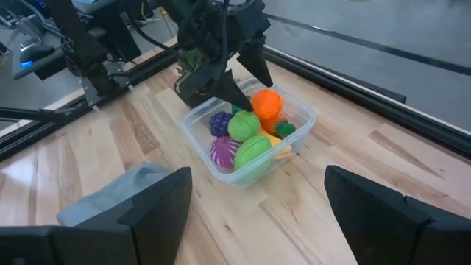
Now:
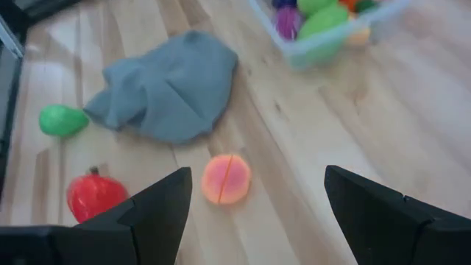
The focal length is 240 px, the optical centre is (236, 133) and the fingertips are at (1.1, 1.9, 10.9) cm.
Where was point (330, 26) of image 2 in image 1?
[259, 155]
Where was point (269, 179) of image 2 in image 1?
out of view
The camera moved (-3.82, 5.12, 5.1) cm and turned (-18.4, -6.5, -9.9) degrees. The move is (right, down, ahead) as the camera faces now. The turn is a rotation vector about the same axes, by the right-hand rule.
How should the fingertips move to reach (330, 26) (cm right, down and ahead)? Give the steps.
Same point in image 1: (259, 155)
Lens distortion: small
With the camera's turn undone = (259, 155) rotated by (18.4, 6.5, 9.9) degrees = (290, 83)
Parallax in y = 83 − 26 = 57 px
Pixels from centre = 83 − 133 = -50 px
Depth = (focal length × move down − pixels from centre × move ahead) / parallax = (240 × 5.12 − (-50) × 5.1) / 57 = (1228.8 − (-255)) / 57 = 1483.8 / 57 = 26.0 cm
Right of the camera ≈ 10.3 cm
Down from the camera ≈ -11.7 cm
From the fingertips = (right, down, depth) − fingertips = (10.3, -11.7, 26.0) − (1.1, 1.9, 10.9) = (9.2, -13.6, 15.1) cm
Would closing now pinch that exact spot? no
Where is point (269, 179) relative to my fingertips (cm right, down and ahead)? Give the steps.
Same point in image 1: out of view, so can't triangulate
Depth by eye ≈ 26.4 cm
Right of the camera = (x − centre x) × depth / focal length = (269 − 236) × 26.4 / 240 = 3.6 cm
Down from the camera = (y − centre y) × depth / focal length = (179 − 133) × 26.4 / 240 = 5.1 cm
From the fingertips = (right, down, depth) − fingertips = (3.6, 5.1, 26.4) − (1.1, 1.9, 10.9) = (2.5, 3.2, 15.5) cm
Would closing now pinch that exact spot? no
